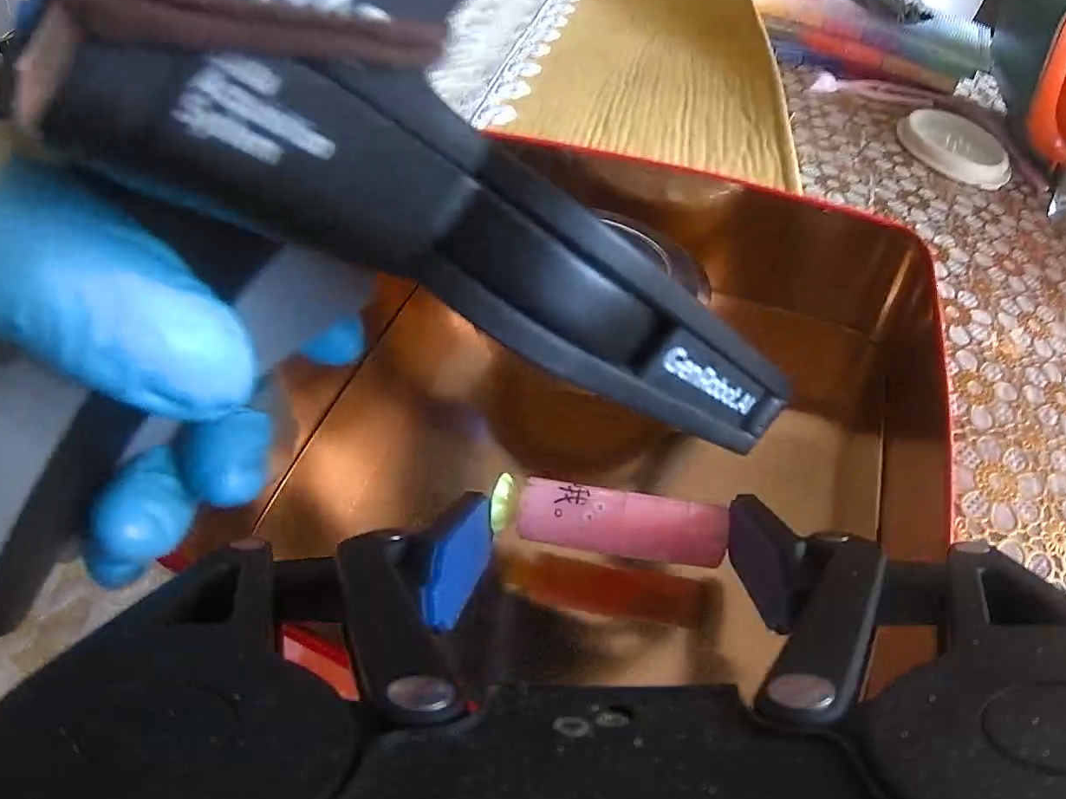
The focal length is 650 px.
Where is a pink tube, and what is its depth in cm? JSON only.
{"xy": [609, 522], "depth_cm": 13.8}
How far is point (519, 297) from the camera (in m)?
0.078
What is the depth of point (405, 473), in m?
0.199
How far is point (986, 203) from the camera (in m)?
0.336
